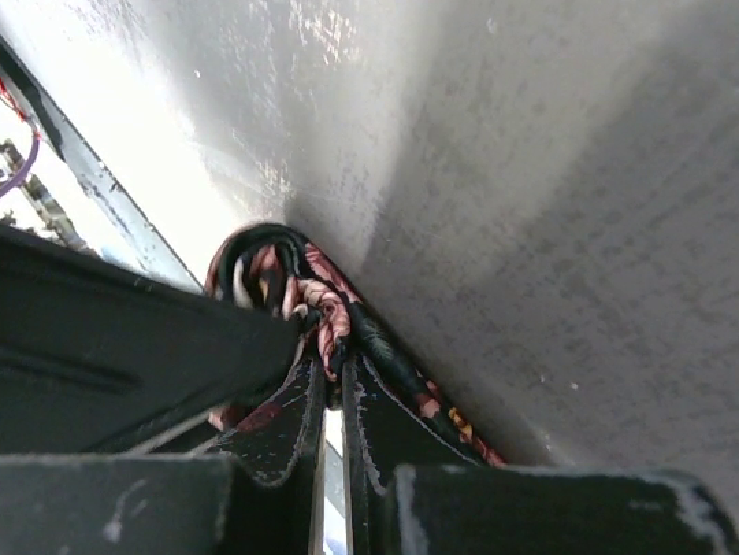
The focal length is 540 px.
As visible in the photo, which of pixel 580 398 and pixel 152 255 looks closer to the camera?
pixel 580 398

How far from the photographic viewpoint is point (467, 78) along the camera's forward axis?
2.56 inches

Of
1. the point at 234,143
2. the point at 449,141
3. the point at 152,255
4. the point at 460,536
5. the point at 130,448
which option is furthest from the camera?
the point at 152,255

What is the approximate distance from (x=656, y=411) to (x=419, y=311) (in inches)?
1.92

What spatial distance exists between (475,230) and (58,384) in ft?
0.277

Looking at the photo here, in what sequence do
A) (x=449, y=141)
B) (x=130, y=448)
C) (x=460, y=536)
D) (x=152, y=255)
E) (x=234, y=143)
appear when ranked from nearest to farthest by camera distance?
(x=460, y=536) → (x=449, y=141) → (x=130, y=448) → (x=234, y=143) → (x=152, y=255)

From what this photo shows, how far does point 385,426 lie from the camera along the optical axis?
3.50 inches

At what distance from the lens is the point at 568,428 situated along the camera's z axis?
0.305 feet

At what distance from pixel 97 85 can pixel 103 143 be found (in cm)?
7.9

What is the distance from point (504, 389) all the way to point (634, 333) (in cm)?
3.8

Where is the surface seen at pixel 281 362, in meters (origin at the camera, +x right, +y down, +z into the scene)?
(-0.020, 0.019, 0.118)

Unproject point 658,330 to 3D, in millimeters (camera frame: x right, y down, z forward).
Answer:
(35, 6, 65)

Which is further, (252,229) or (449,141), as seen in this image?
(252,229)

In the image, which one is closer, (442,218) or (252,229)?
(442,218)

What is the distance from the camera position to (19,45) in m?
0.316

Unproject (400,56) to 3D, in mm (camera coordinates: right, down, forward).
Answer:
(4, -29, 72)

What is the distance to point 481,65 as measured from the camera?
0.062 meters

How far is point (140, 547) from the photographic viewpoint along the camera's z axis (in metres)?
0.031

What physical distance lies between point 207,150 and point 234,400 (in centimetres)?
7.8

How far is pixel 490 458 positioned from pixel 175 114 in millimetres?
129

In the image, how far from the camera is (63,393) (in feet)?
0.334

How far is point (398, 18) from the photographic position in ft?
0.221

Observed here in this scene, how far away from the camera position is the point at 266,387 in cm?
11.8
